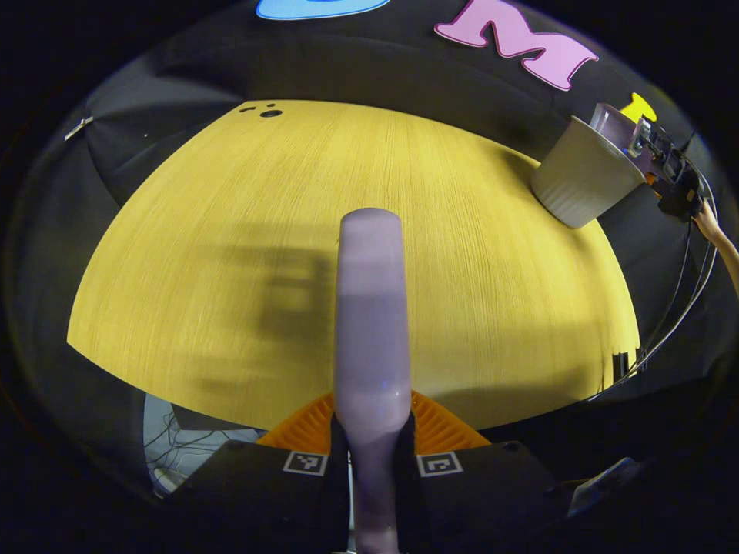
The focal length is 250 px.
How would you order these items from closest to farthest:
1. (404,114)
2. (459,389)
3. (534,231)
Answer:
(459,389) < (534,231) < (404,114)

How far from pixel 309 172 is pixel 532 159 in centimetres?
65.7

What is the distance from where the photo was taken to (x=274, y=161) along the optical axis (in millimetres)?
326

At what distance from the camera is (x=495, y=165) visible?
44.9cm

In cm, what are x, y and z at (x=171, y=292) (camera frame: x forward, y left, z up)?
(20.8, 22.0, -1.9)

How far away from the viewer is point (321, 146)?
36.1 cm

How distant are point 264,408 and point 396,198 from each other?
32.9 cm

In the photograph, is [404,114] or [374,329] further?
[404,114]

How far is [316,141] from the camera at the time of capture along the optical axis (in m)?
0.37

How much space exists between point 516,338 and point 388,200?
10.58 inches

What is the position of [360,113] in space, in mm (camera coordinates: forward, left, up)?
(455, 21, 434)

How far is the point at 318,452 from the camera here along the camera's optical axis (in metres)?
0.07

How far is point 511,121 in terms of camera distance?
16.90 inches

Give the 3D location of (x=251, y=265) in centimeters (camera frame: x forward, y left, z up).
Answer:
(24.2, 12.6, 1.4)

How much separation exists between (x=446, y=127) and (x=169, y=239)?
647 millimetres

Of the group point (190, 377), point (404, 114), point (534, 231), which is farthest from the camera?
point (404, 114)

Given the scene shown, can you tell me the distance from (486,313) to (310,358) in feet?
0.68

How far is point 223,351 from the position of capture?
197 mm

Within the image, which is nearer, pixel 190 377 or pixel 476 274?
pixel 190 377

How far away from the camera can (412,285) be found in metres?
0.27

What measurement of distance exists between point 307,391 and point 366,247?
16.1cm

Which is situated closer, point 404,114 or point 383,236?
point 383,236

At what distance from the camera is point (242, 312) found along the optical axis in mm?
219
